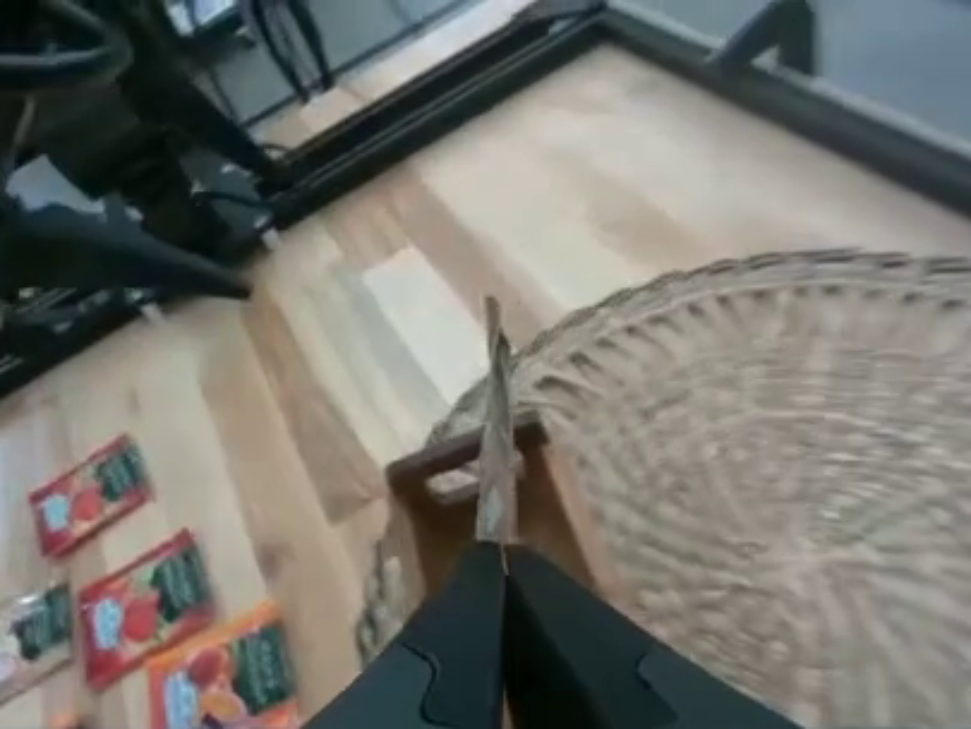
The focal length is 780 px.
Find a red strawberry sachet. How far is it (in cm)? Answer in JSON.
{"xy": [147, 607], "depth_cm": 41.4}
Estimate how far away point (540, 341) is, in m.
0.434
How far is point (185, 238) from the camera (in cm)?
58.7
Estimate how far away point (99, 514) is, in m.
0.476
